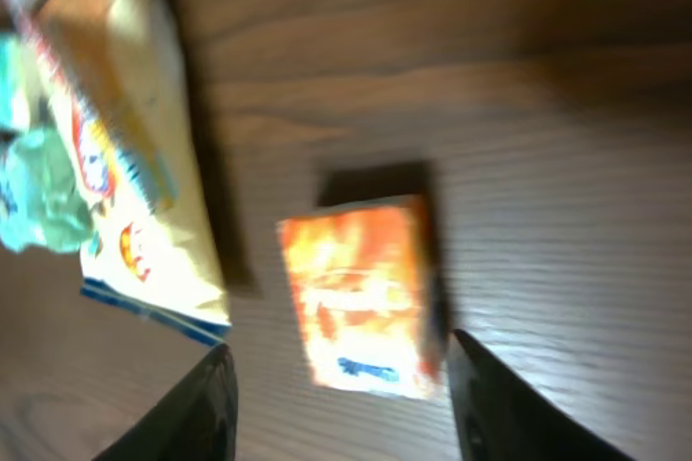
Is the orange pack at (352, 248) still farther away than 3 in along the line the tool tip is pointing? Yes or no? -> no
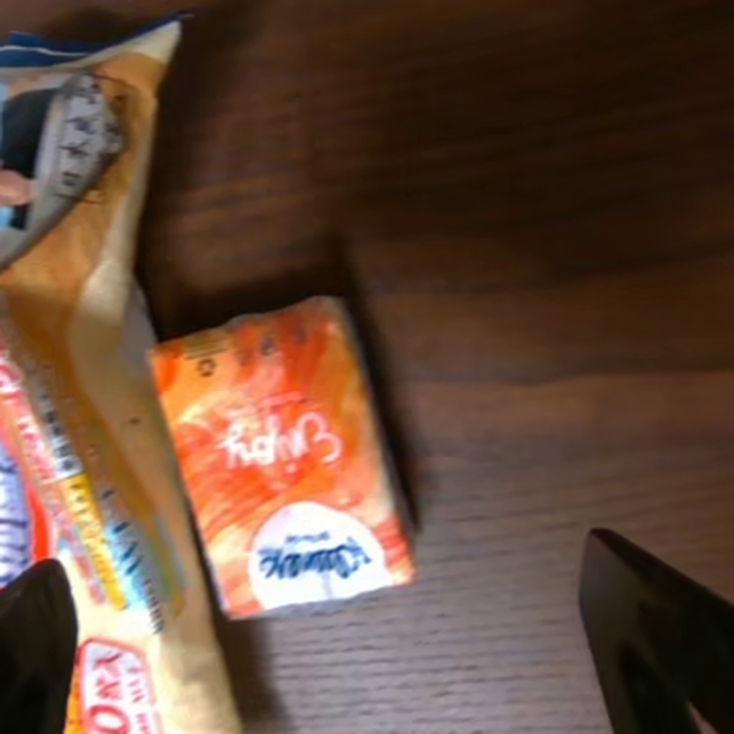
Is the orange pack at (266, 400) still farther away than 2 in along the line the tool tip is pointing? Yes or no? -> yes
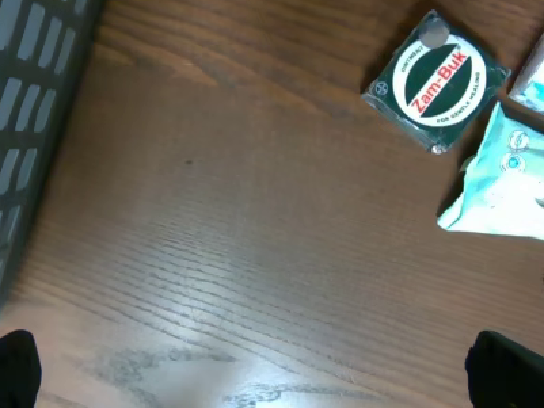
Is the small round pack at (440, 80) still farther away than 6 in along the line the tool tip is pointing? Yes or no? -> yes
